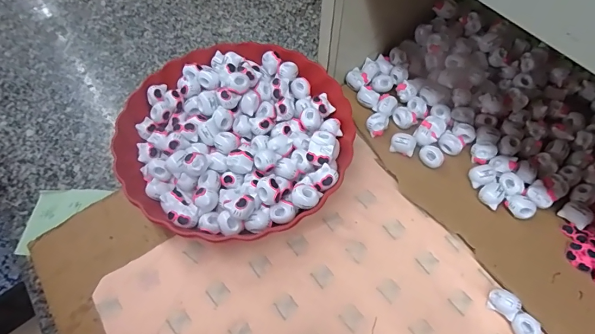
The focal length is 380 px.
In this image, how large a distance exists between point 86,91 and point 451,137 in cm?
44.5

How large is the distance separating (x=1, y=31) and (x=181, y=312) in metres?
0.484

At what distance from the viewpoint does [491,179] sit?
0.384 metres

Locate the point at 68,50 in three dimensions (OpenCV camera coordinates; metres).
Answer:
(-0.309, -0.157, 0.518)

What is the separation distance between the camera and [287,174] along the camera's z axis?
36.9 centimetres

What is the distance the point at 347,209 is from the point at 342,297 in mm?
90

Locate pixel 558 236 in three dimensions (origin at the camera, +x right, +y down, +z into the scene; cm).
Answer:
(25.0, 6.7, 36.7)

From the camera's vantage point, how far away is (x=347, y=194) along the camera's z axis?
1.345 feet

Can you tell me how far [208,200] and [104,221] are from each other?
12.5 centimetres

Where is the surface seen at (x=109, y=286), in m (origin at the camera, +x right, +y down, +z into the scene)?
(-0.176, 0.112, 0.360)

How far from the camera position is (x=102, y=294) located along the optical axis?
0.356 metres

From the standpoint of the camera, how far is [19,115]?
467 millimetres

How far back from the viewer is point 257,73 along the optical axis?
1.400ft

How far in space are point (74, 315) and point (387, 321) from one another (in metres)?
0.284

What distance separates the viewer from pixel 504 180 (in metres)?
0.385

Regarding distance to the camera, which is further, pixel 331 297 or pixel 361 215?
pixel 361 215

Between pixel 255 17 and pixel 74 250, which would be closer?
pixel 74 250

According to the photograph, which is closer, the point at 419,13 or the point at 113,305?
the point at 113,305

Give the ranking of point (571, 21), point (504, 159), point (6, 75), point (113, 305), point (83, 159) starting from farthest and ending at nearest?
point (6, 75), point (83, 159), point (504, 159), point (113, 305), point (571, 21)

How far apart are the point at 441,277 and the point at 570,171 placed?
0.174m

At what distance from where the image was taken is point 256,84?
16.75 inches

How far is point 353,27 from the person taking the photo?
1.308ft

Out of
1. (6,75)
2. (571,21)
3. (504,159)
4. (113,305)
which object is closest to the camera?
(571,21)
